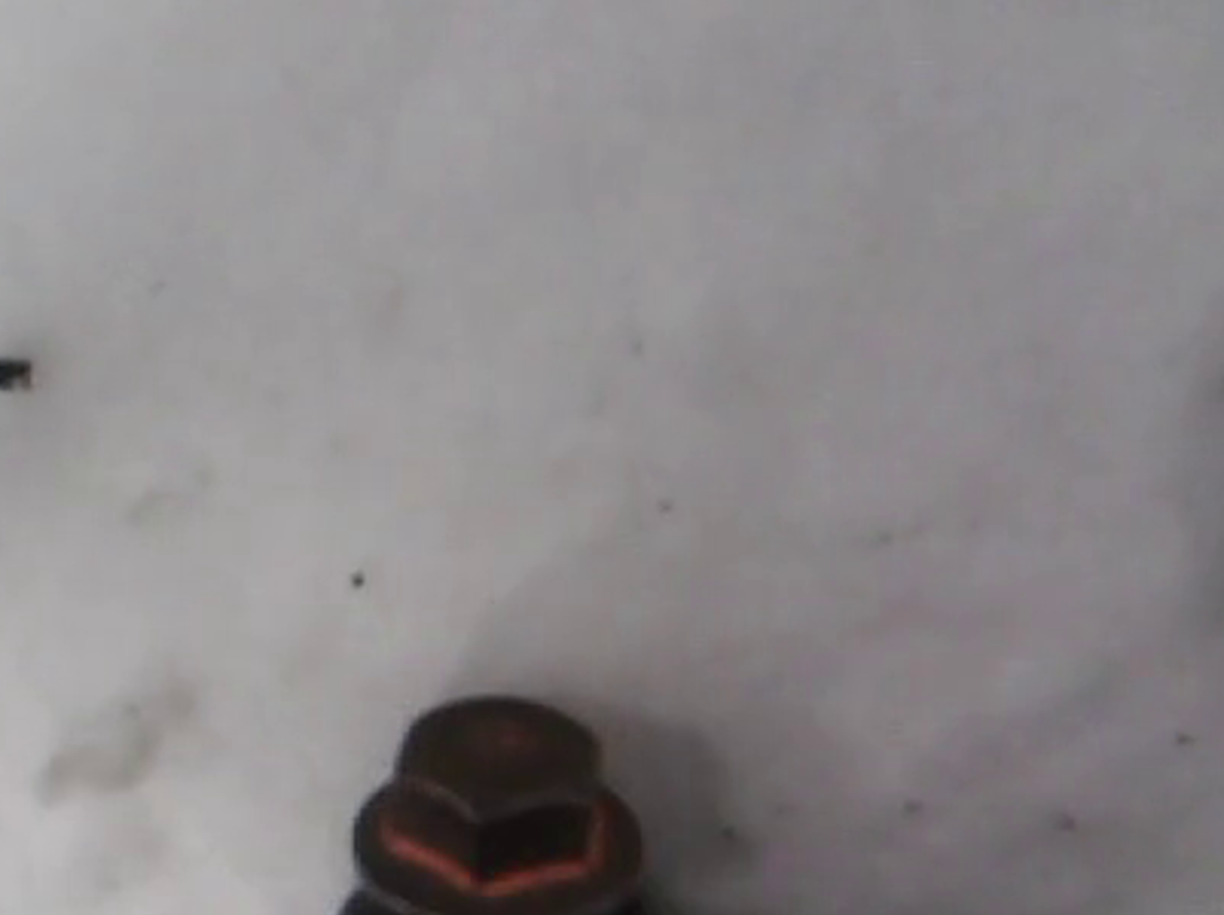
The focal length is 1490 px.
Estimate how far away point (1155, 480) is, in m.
0.101
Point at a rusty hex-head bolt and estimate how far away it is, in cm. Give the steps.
Pixel: (499, 834)
Opposite edges: (361, 814), (630, 814)
Apparent span = 630 - 361 = 269 px
True span ≈ 2.0 cm
Depth = focal length · true span / apparent span = 1490 · 2.0 / 269 = 11.1 cm
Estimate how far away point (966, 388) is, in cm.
10.1
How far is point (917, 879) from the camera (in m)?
0.114
